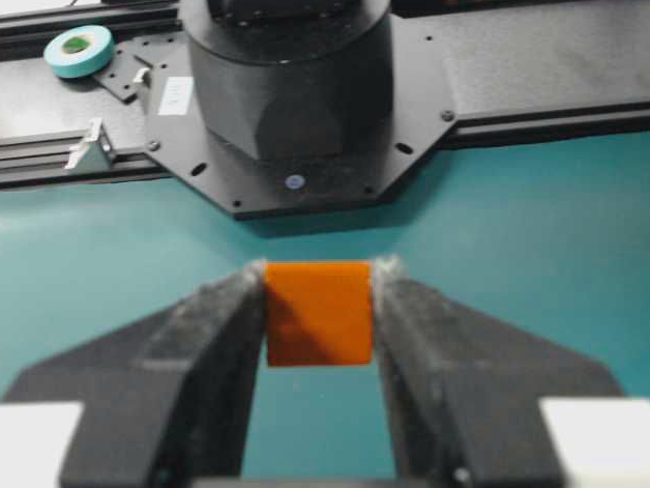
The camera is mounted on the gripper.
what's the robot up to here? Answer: It looks like it's handling a cube with the gripper, probably a pick-and-place job, though one frame can't show which stage it's at.
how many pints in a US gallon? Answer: There are 8 US pints in a US gallon.
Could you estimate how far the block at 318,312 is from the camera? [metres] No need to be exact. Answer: 0.16 m
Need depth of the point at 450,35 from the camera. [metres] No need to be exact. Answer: 0.54 m
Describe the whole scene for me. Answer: The view looks past two dark gripper fingers, with an orange cube between them, over a teal surface. Behind that, a black cylindrical base sits on a dark plate mounted across metal rails. A light-blue roll of tape lies at the upper left.
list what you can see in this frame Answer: An orange cube, dark gripper fingers with white parts at the edges, a teal work surface, a black base on a bolted plate, dark metal rails, a small metal bracket and a light-blue tape roll.
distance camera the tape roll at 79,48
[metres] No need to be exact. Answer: 0.55 m
